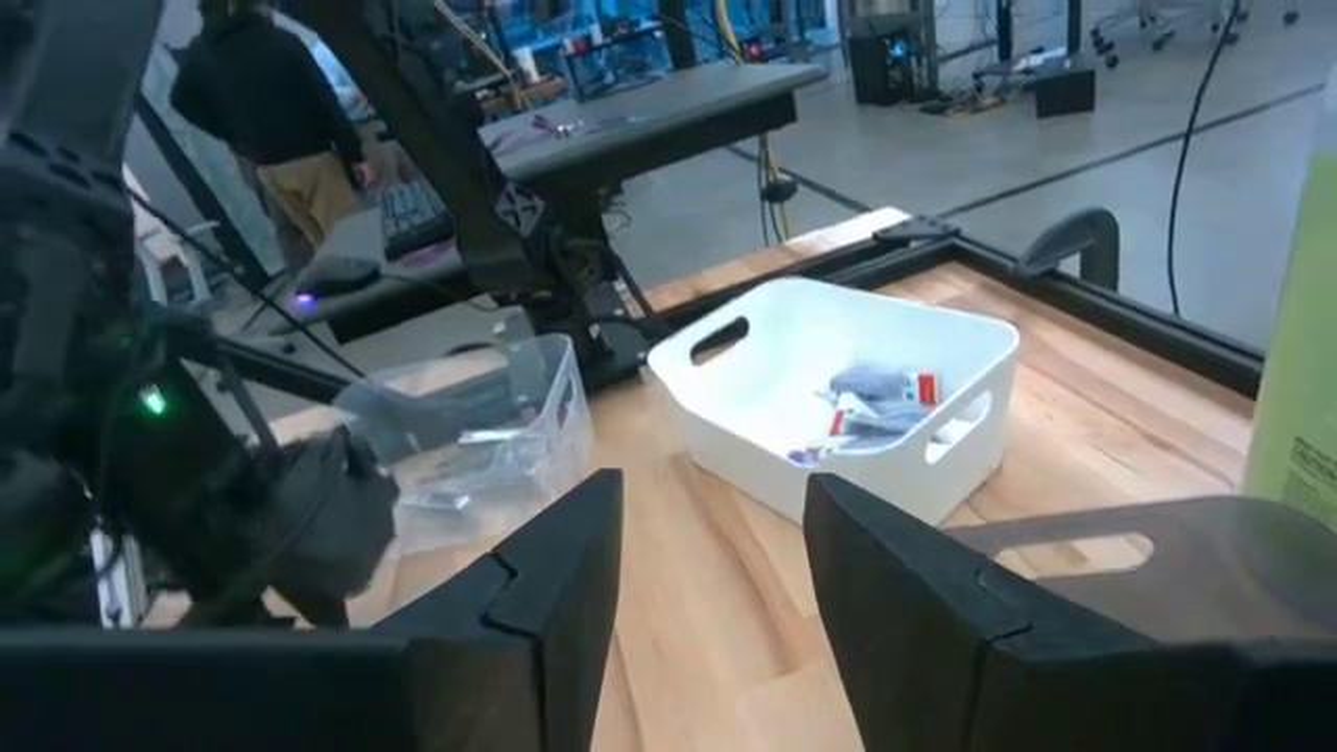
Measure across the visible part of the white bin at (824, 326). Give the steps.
True size ≈ 21.3 cm
Edge pixels: (652, 369), (1004, 442)
Size in the image = √((1004 - 652)² + (442 - 369)²) = 359 px
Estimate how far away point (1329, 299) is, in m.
0.229
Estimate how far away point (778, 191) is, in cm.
119.9
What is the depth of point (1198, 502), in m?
0.241
